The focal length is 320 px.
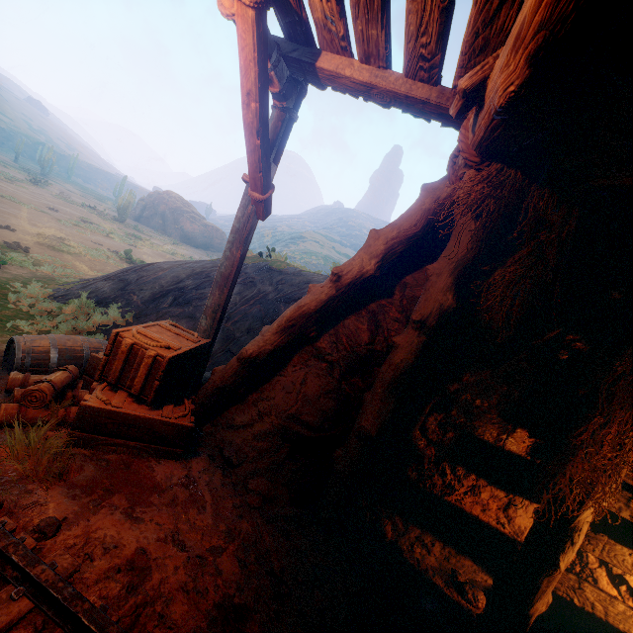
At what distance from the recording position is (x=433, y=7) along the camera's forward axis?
2.17m

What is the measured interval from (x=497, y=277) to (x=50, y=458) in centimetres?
426

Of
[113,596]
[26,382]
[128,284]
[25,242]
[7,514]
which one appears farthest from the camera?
[25,242]

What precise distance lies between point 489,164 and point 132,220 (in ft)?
133

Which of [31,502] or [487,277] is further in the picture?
[487,277]

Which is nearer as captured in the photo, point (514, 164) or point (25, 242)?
point (514, 164)

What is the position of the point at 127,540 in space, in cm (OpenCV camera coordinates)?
(-148, 175, 248)

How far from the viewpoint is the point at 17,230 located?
11.0 metres

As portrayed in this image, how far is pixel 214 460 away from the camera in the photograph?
3.70 meters

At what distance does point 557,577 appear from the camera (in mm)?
2926

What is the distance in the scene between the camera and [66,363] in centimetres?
400

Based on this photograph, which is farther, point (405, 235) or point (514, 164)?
point (405, 235)

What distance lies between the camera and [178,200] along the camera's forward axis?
124 feet

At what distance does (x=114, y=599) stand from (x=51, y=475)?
3.74 feet

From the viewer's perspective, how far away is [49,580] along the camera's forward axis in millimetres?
1938

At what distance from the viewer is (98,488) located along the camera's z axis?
2.78 metres

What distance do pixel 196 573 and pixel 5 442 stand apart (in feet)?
6.92

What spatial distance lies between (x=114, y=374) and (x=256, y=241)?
58.9m

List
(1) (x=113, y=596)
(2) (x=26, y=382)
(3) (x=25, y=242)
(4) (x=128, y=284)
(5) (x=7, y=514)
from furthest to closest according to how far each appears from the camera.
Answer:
(3) (x=25, y=242), (4) (x=128, y=284), (2) (x=26, y=382), (5) (x=7, y=514), (1) (x=113, y=596)

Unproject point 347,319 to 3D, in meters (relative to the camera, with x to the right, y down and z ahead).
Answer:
(0.38, 0.04, 3.88)

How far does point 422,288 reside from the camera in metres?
3.72

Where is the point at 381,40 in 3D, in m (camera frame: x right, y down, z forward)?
(0.54, -2.31, 2.64)

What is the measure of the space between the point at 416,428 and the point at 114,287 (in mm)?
6809
